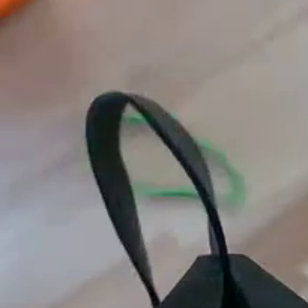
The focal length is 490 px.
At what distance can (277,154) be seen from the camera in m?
0.24

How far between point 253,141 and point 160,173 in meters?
0.05

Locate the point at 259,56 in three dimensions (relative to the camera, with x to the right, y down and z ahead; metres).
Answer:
(0.051, -0.047, 0.237)

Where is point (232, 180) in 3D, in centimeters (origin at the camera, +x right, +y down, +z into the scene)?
(4.0, 1.4, 24.4)

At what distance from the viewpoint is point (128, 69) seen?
239 millimetres

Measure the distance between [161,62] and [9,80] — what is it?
0.239 ft

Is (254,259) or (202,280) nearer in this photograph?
(202,280)

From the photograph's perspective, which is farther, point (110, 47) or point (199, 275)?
point (110, 47)

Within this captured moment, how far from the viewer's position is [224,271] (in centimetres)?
9.3

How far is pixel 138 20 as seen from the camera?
9.28 inches

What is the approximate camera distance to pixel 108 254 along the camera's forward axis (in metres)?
0.25

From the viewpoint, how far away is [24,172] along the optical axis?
244mm

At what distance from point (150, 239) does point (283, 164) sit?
0.254 ft

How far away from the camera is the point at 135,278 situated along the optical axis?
250mm

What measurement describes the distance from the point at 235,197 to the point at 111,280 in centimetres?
7.7

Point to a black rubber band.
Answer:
(134, 176)

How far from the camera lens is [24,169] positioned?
0.802ft
